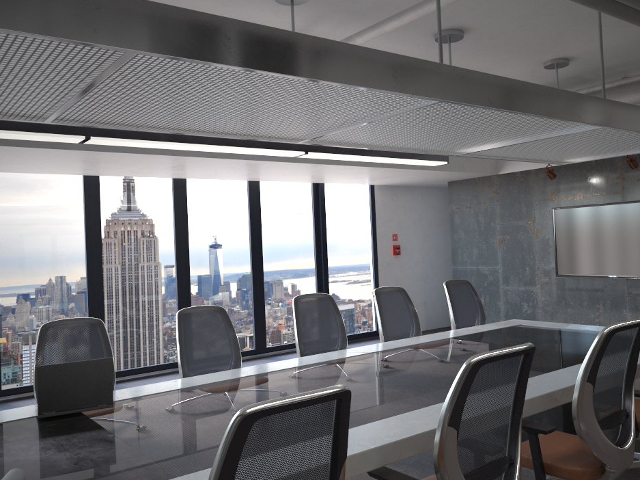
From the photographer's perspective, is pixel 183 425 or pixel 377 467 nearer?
pixel 377 467

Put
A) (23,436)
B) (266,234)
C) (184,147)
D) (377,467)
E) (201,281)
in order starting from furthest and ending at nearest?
(266,234) → (201,281) → (184,147) → (23,436) → (377,467)

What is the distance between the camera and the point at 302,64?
2585 millimetres

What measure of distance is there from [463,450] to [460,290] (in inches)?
153

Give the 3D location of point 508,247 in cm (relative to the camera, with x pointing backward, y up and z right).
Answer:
(-903, -11, 282)

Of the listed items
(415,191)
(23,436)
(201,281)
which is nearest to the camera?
(23,436)

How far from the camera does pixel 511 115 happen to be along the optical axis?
3.68 m

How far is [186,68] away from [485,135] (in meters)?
2.57

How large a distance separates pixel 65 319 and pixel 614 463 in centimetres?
336

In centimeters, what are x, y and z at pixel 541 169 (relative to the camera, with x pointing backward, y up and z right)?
(-854, 99, 314)

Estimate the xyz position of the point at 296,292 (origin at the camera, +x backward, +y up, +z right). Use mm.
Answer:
(-9247, -806, -353)

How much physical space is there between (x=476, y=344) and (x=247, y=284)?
4.62m

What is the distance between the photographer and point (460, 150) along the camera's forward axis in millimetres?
4992

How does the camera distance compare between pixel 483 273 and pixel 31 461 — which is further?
pixel 483 273

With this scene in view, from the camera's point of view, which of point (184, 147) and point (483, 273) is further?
point (483, 273)

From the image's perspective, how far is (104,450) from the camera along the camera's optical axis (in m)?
2.60

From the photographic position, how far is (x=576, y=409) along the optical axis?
9.28ft

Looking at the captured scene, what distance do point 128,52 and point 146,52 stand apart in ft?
0.21

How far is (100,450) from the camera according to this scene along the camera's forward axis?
2.59 meters

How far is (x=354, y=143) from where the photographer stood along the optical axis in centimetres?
443

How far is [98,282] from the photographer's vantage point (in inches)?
295

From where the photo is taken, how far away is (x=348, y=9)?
457 cm

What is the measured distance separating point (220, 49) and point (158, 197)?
19.4 feet
